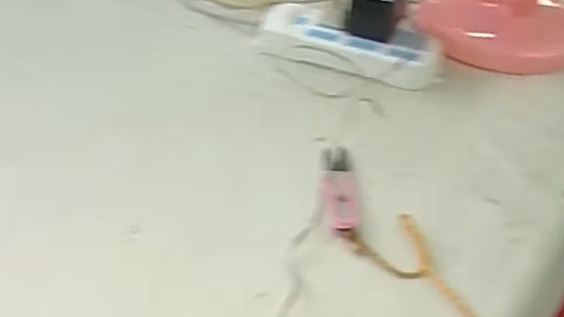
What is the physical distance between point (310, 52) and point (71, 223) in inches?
10.51

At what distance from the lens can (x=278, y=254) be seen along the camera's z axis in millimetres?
422

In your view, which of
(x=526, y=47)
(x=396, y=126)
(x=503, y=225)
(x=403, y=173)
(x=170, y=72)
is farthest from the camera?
(x=526, y=47)

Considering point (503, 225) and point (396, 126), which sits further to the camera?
point (396, 126)

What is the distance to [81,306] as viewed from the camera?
0.378 meters

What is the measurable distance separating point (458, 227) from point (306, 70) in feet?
0.769

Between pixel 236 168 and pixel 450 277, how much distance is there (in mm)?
188

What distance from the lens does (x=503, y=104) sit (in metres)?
0.578

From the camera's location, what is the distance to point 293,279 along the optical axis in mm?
407

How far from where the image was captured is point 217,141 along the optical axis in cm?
51.5

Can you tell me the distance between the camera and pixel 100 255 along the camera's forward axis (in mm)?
410

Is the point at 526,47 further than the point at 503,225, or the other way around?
the point at 526,47

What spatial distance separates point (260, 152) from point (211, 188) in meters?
0.061

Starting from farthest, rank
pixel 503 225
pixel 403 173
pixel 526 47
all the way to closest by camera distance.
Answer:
1. pixel 526 47
2. pixel 403 173
3. pixel 503 225

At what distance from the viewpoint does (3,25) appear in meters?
0.667

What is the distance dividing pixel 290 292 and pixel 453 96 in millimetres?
292

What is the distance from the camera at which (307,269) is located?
413mm

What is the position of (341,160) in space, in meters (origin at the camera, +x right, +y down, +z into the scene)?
(0.049, 0.002, 0.497)

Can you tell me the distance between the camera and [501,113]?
56.6 cm

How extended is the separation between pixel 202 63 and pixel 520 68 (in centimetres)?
36.4

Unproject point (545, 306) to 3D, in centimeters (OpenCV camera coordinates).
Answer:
(19.3, 10.9, 43.4)

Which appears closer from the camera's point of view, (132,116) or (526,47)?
(132,116)

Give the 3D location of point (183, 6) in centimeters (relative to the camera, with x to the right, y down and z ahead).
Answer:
(-11.3, -17.5, 70.4)
